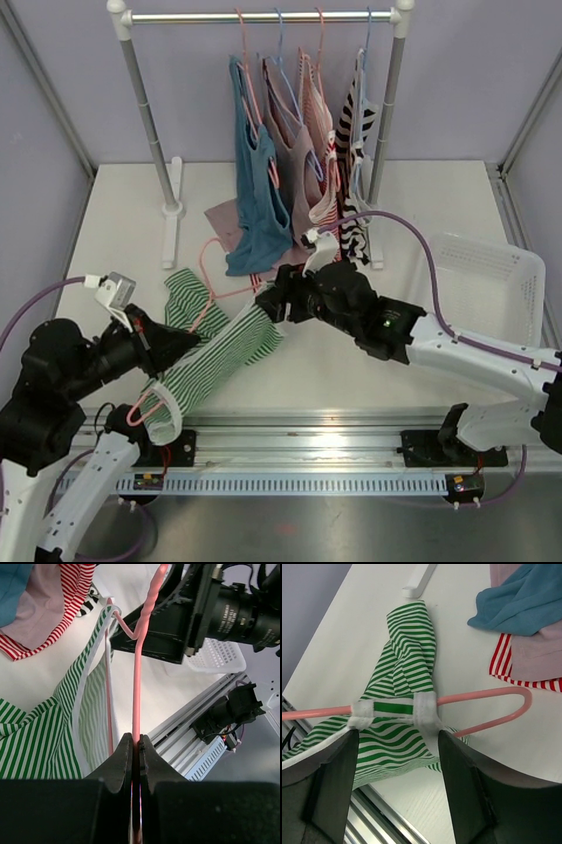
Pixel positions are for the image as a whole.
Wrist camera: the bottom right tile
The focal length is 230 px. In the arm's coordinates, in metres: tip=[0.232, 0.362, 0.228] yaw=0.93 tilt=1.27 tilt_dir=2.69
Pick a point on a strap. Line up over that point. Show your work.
Strap: pixel (393, 708)
Where the gripper would land: (409, 740)
Offset right in the image ≈ 0.009 m (measured in the arm's xy plane; from this camera angle, the point appears left of the landing spot)
Offset up in the image ≈ 0.012 m
Image right, in the arm's axes = (cos(yaw), sin(yaw)) = (cos(0.93), sin(0.93)) = (0.598, 0.802)
Image up, in the arm's axes = (-sin(yaw), cos(yaw)) = (-0.802, 0.598)
Move = offset right × image right + offset up × image up = 0.009 × (0.598, 0.802) + 0.012 × (-0.802, 0.598) = (-0.004, 0.014) m
Goal = tip + move = (0.232, 0.362) + (-0.004, 0.014) = (0.228, 0.376) m
Length of the move = √((-0.004)² + 0.014²) = 0.015 m
Lined up to begin with (within 0.02 m)? 0.015 < 0.02, so yes
